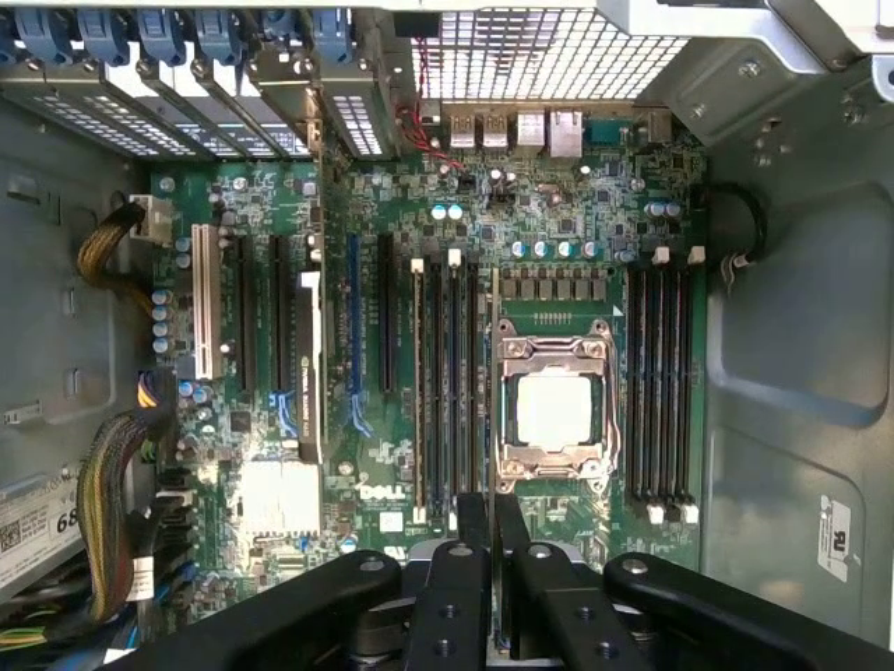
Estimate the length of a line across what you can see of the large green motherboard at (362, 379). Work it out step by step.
Physical span: about 30.4 cm
Edge pixels: (179, 385), (702, 368)
Span in pixels = sqrt((702 - 179)^2 + (385 - 368)^2) = 523 px
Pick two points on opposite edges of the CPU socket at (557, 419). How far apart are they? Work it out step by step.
Physical span: about 8.2 cm
Edge pixels: (556, 336), (558, 476)
Span in pixels = sqrt((558 - 556)^2 + (476 - 336)^2) = 140 px
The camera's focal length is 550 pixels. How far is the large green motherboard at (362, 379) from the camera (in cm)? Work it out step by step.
Depth = focal length * physical span / span in pixels = 550 * 30.4 / 523 = 32.0 cm
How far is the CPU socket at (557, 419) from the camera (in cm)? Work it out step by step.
Depth = focal length * physical span / span in pixels = 550 * 8.2 / 140 = 32.2 cm
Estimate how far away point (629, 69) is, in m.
0.24
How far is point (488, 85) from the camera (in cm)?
26.0
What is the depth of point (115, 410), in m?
0.29
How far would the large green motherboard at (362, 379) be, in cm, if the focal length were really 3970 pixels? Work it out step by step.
Depth = focal length * physical span / span in pixels = 3970 * 30.4 / 523 = 230.8 cm
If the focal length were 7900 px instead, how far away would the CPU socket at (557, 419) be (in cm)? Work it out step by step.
Depth = focal length * physical span / span in pixels = 7900 * 8.2 / 140 = 462.7 cm
